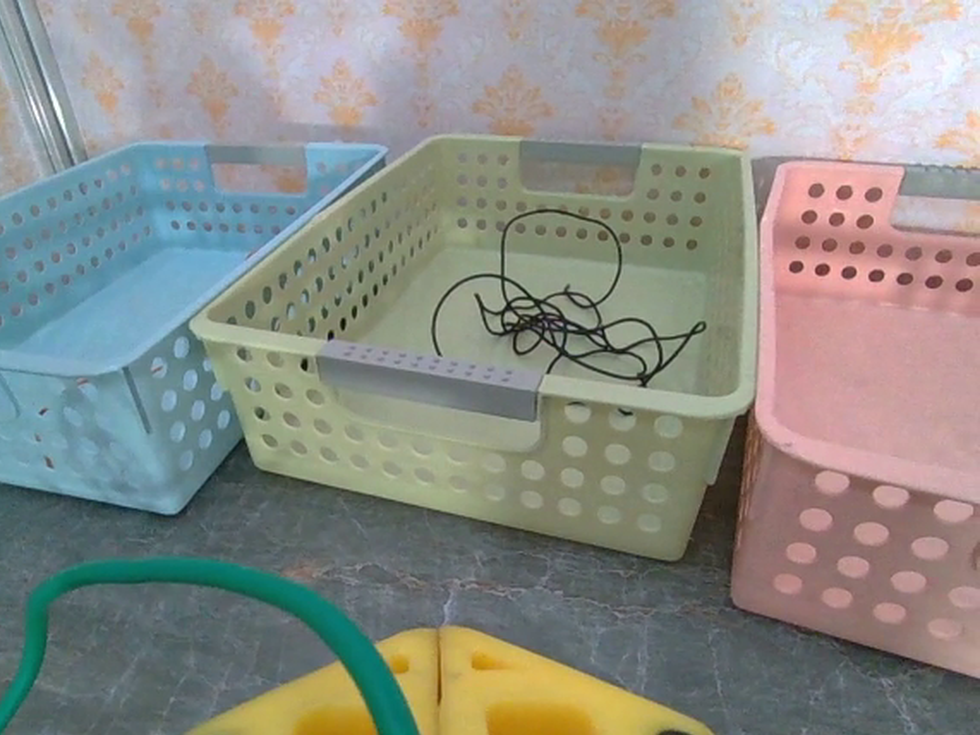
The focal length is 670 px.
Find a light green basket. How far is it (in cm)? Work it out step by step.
Location: (477, 437)
Edges: (193, 322), (754, 358)
Apparent size = √((754 − 193)² + (358 − 322)²) = 562 px
Real size ≈ 20.4 cm
Distance from the camera = focal length × real size / apparent size = 670 × 20.4 / 562 = 24.3 cm
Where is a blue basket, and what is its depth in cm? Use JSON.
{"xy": [43, 364], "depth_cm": 23.4}
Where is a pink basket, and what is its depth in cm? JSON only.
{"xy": [860, 522], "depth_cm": 19.2}
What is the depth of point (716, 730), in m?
0.204
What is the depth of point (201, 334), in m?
0.254
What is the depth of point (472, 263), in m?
0.480
